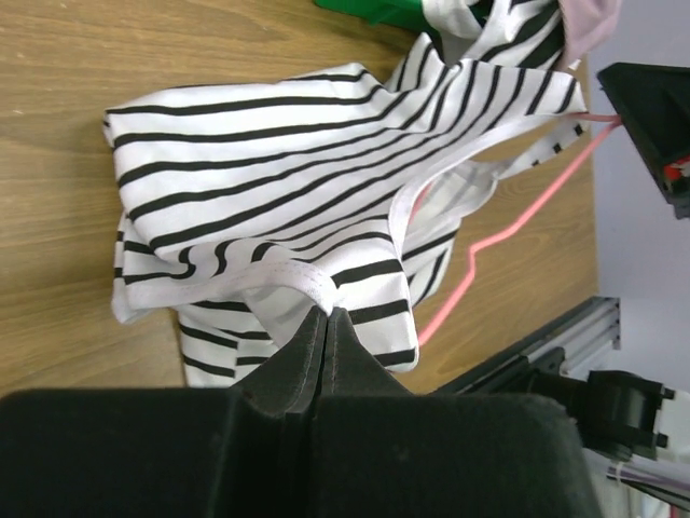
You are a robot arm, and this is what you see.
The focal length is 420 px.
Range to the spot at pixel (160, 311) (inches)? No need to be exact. 10 inches.
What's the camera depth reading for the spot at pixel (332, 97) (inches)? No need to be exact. 12 inches.
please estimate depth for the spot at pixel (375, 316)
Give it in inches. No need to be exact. 6 inches.
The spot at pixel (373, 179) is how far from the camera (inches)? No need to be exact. 11 inches.
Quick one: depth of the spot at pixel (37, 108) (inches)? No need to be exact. 8 inches.
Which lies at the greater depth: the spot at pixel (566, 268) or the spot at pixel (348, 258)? The spot at pixel (566, 268).
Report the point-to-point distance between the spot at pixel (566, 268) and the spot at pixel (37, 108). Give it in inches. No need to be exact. 25 inches.
